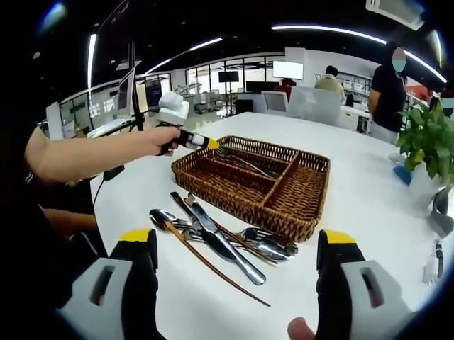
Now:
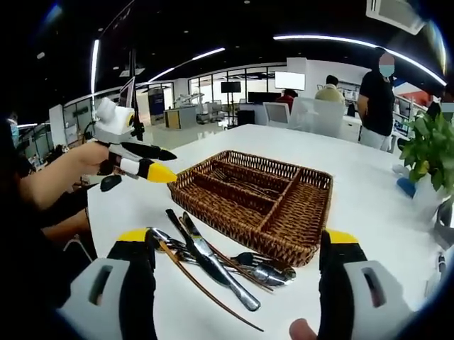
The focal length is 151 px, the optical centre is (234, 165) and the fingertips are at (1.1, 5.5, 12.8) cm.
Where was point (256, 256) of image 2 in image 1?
[259, 231]
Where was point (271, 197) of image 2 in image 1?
[272, 177]
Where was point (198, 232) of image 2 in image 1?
[204, 211]
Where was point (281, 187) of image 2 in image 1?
[281, 168]
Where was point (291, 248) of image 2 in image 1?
[292, 221]
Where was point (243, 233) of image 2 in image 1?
[247, 210]
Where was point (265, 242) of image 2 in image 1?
[268, 218]
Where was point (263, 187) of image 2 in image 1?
[263, 169]
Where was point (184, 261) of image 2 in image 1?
[190, 240]
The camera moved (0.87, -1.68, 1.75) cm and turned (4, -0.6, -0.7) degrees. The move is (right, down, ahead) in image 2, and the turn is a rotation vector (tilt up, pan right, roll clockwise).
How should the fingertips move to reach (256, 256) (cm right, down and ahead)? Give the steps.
In image 1: (259, 231)
Lens distortion: too large to triangulate
Estimated depth: about 20.5 cm
Right of the camera: about 3.4 cm
Down from the camera: about 14.4 cm
Offset = (right, down, depth) - fingertips = (3.4, 14.4, 20.5) - (1.1, 5.5, 12.8) = (2.3, 8.9, 7.7) cm
Is that point where the fingertips would close? no
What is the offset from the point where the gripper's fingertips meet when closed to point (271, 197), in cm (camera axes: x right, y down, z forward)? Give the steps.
In image 1: (272, 177)
Lens distortion: small
Corrected for the turn = (272, 177) rotated by (-4, 0.6, 0.7) degrees = (274, 188)
Disparity in y = 188 - 197 = -9 px, too small to triangulate
Estimated depth: about 34.1 cm
Right of the camera: about 8.6 cm
Down from the camera: about 7.5 cm
Offset = (right, down, depth) - fingertips = (8.6, 7.5, 34.1) - (1.1, 5.5, 12.8) = (7.5, 2.0, 21.3) cm
Is that point where the fingertips would close? no
